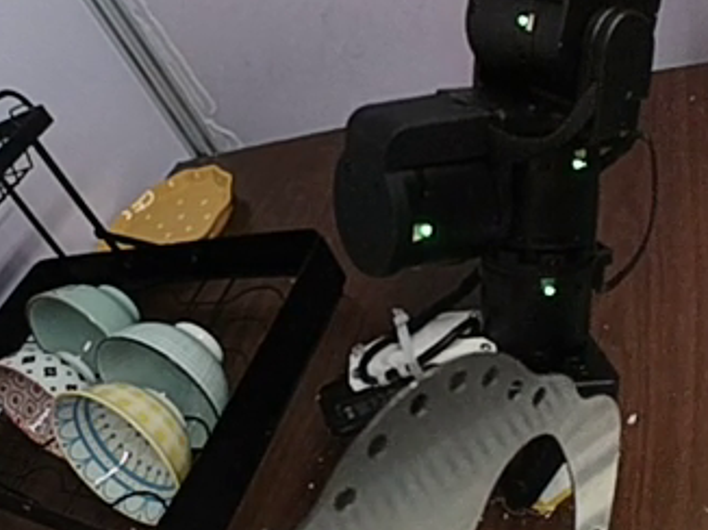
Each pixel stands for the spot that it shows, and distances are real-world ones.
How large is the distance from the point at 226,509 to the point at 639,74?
14.44 inches

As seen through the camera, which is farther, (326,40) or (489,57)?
(326,40)

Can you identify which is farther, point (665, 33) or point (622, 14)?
point (665, 33)

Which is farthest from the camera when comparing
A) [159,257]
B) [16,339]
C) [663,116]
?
[16,339]

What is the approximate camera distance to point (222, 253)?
2.135ft

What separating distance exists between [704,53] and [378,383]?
0.505m

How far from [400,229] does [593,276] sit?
105 millimetres

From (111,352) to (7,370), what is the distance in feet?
0.350

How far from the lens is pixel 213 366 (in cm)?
51.0

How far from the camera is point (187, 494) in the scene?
0.429m

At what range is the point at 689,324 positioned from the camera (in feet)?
1.460

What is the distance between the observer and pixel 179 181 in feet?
2.897

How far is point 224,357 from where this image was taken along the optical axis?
1.968 ft

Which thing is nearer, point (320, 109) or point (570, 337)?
point (570, 337)

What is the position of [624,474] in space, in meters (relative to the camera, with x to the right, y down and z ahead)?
(0.157, 0.119, 0.391)

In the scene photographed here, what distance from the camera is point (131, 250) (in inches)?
27.45

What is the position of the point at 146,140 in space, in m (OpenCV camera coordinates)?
(-0.276, -0.168, 0.940)

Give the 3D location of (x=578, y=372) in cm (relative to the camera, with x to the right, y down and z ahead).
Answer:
(10.5, 5.0, 32.9)

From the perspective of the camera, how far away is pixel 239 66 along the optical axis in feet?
2.980

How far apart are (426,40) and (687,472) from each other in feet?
1.833

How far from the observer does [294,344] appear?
53.2 centimetres

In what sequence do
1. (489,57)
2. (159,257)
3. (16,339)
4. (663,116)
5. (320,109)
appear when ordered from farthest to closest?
1. (320,109)
2. (16,339)
3. (159,257)
4. (663,116)
5. (489,57)

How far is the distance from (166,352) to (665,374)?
1.079ft
